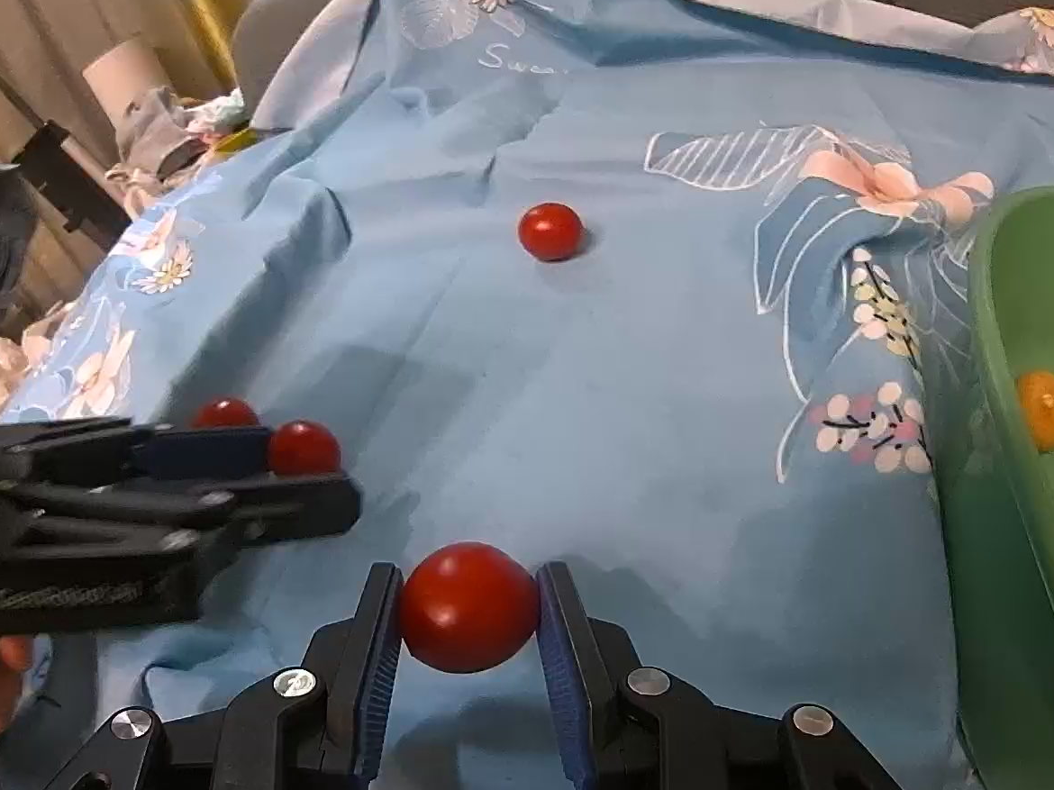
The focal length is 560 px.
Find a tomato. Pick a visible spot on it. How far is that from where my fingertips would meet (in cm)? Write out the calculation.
Where the fingertips would meet: pixel (473, 588), depth ≈ 12.9 cm
Tomato: pixel (467, 608), depth ≈ 10.7 cm
Forward = object depth - fingertip depth = 10.7 - 12.9 = -2.2 cm
Right of the fingertips ≈ -0.1 cm
Down from the fingertips ≈ -0.2 cm
Total distance = sqrt(forward^2 + right^2 + down^2) = sqrt((-2.2)^2 + (-0.1)^2 + (-0.2)^2) = 2.2 cm
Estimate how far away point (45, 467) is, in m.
0.14
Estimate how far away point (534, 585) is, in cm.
11.7
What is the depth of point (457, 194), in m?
0.28
